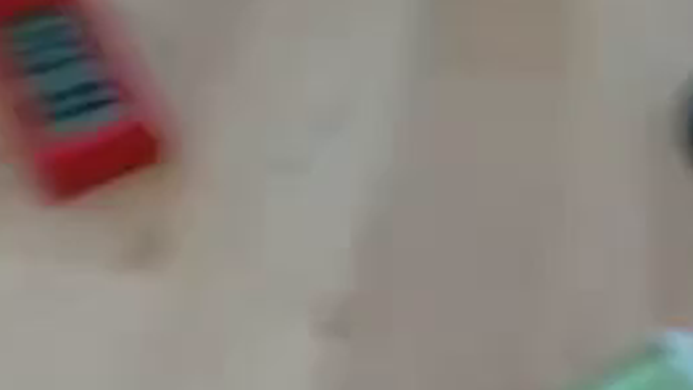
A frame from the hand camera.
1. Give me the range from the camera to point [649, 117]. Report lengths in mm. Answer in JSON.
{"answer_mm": 232}
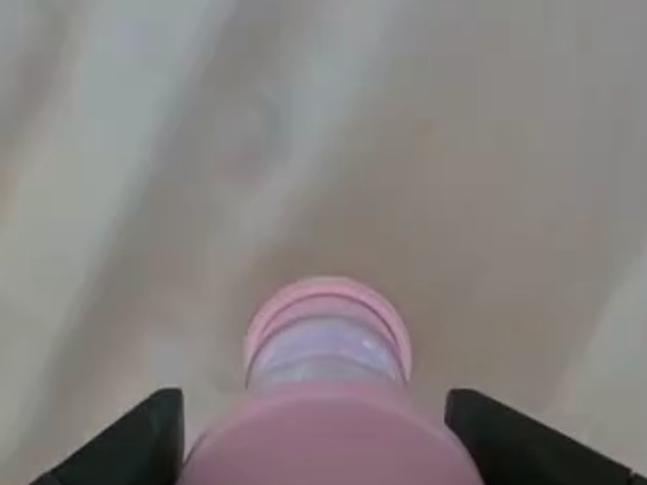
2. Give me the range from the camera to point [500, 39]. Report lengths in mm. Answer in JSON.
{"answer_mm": 182}
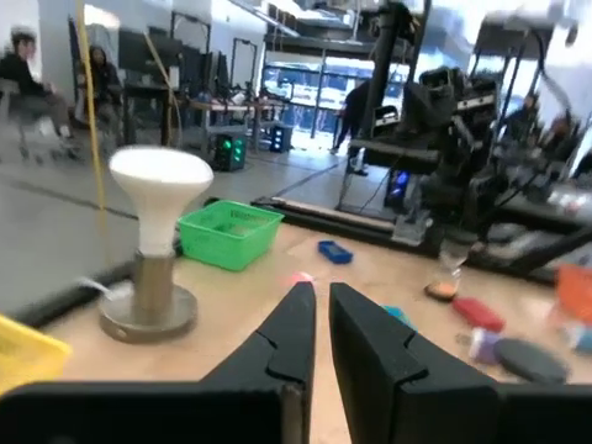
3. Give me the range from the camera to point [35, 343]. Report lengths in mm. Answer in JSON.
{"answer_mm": 276}
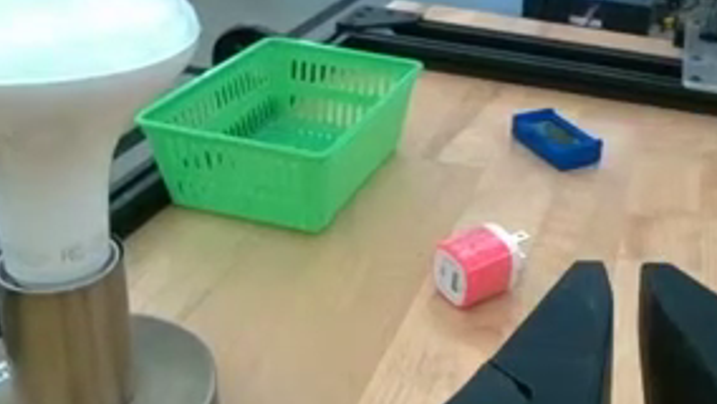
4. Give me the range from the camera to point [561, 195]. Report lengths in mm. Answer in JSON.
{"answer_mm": 497}
